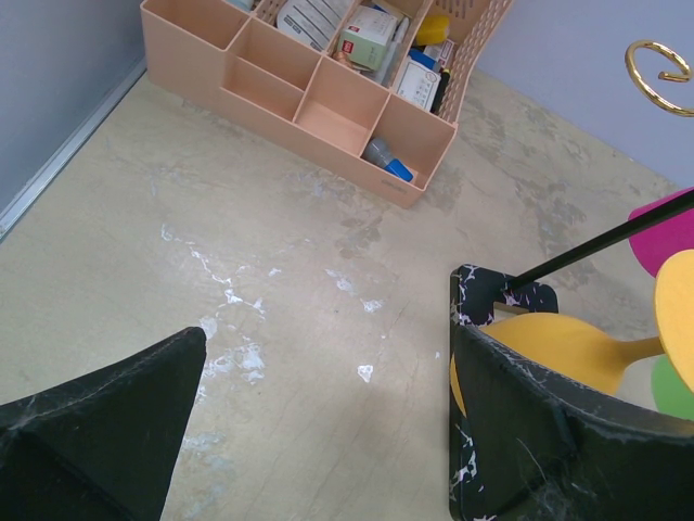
Operator: I'm checking: the point at column 388, row 223 further than 20 cm from the camera?
Robot: Yep
Operator: How far does the point at column 127, row 22 sit from the point at column 511, row 39, in cm?
Robot: 51.5
Operator: Depth check: is the point at column 572, row 202 in front of the point at column 127, row 22 from the camera's point of view?
Robot: Nope
Operator: Quick one: depth of the point at column 120, row 192, in cm?
Robot: 39.9
Operator: Say whether the point at column 511, row 39 sits closer to the lens than the point at column 368, row 154 does.
Robot: Nope
